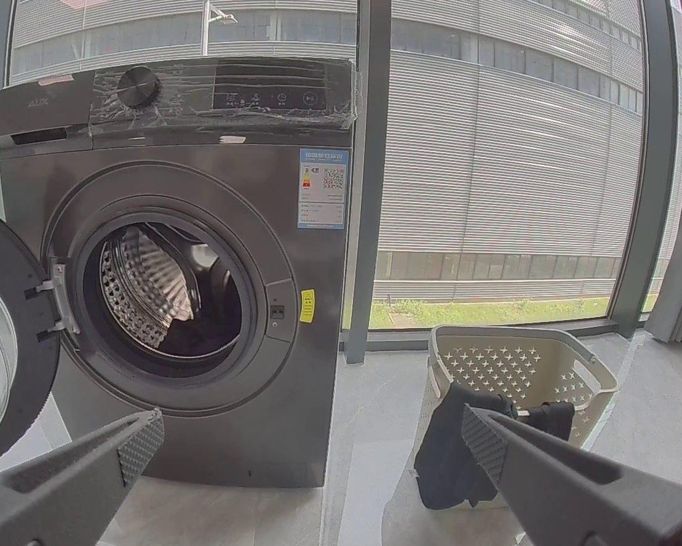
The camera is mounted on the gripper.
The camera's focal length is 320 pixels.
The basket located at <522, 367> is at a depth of 75.9 cm.
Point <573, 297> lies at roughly 143.9 cm from the camera.
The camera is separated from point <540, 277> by 135.9 cm.
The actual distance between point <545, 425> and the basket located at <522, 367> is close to 28.4 cm.
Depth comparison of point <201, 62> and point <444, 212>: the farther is point <444, 212>.
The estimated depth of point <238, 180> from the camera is 41.3 cm.
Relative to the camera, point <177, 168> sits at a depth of 39.6 cm.
